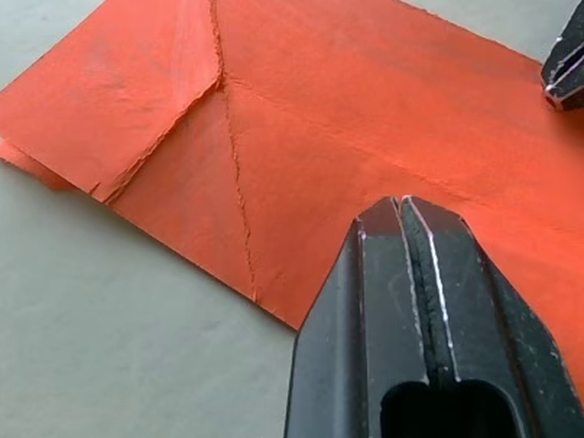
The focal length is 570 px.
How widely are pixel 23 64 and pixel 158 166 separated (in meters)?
0.043

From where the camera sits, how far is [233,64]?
0.116 metres

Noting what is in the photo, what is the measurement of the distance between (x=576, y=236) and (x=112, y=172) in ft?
0.275

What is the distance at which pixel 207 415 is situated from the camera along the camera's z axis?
0.092 m

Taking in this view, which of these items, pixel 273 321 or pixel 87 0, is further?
pixel 87 0

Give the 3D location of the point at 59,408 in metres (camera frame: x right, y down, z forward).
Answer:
(-0.036, 0.029, 0.096)

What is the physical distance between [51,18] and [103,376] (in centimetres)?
8.1

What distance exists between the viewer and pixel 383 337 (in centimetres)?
6.2

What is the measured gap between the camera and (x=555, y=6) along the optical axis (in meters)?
0.118

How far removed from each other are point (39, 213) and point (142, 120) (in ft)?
0.083

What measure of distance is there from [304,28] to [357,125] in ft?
0.090

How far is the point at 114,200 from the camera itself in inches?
4.19

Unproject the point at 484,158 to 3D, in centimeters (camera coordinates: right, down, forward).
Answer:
(3.6, -1.1, 10.4)

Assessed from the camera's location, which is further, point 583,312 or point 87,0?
point 87,0

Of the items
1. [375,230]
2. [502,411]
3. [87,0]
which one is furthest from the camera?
[87,0]

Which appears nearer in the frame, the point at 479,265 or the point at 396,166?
the point at 479,265

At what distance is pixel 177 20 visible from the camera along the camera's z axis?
0.124 meters

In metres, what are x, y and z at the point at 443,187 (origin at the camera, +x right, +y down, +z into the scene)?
(0.028, -0.006, 0.102)

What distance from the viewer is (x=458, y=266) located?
2.74 inches

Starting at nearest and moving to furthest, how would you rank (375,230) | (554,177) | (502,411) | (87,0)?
(502,411) < (375,230) < (554,177) < (87,0)

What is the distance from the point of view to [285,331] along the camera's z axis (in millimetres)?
95

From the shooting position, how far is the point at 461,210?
0.329ft

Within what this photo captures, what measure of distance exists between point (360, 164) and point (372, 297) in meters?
0.044
